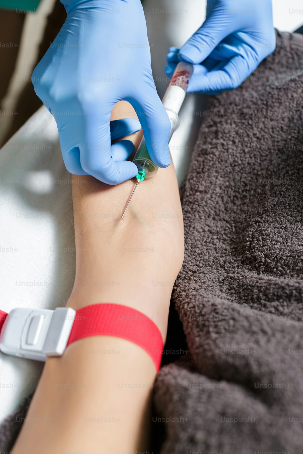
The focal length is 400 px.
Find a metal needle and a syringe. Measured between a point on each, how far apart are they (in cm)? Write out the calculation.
Metal needle: pixel (130, 199), depth ~ 32.4 cm
Syringe: pixel (172, 112), depth ~ 35.4 cm
Gap in the image plane ~ 8.8 cm
Depth gap = 35.4 - 32.4 = 3.0 cm
Straight-line distance = sqrt(gap in the image plane**2 + depth gap**2) = sqrt(8.8**2 + 3.0**2) = 9.3 cm
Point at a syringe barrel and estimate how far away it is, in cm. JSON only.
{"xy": [144, 155], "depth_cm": 33.8}
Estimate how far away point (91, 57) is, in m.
0.299
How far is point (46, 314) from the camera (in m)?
0.270
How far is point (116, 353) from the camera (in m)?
0.248
